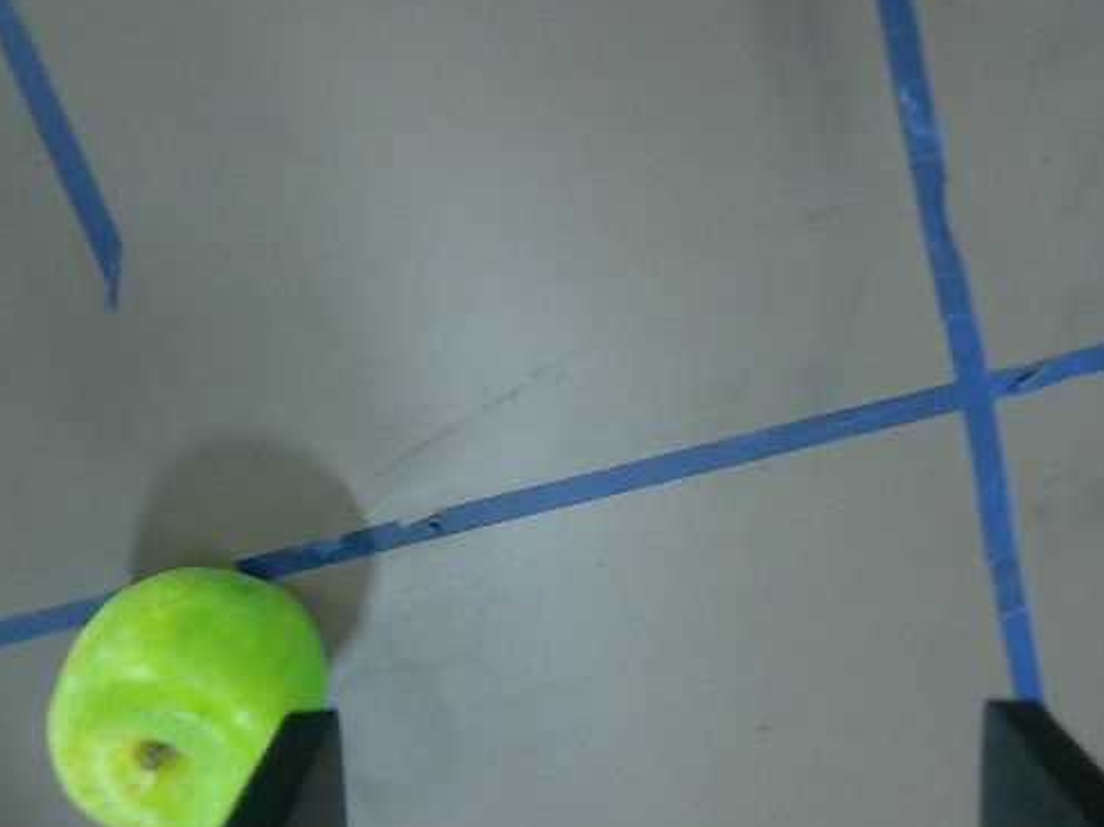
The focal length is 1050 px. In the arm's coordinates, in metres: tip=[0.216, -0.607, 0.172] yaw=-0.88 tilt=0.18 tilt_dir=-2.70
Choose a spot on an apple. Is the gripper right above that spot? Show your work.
Apple: pixel (179, 678)
Going straight down, the gripper lands at: (640, 380)
Offset right in the image: about -0.131 m
Offset up in the image: about -0.068 m
Image right, in the arm's axes = (cos(yaw), sin(yaw)) = (cos(-0.88), sin(-0.88)) = (0.637, -0.771)
Image up, in the arm's axes = (-sin(yaw), cos(yaw)) = (0.771, 0.637)
Move = offset right * image right + offset up * image up = -0.131 * (0.637, -0.771) + (-0.068) * (0.771, 0.637) = (-0.136, 0.058) m
New position = tip + move = (0.216, -0.607) + (-0.136, 0.058) = (0.080, -0.549) m
Length of the move = sqrt((-0.136)^2 + 0.058^2) = 0.148 m
Lined up (within 0.02 m)? 0.148 >= 0.02, so no
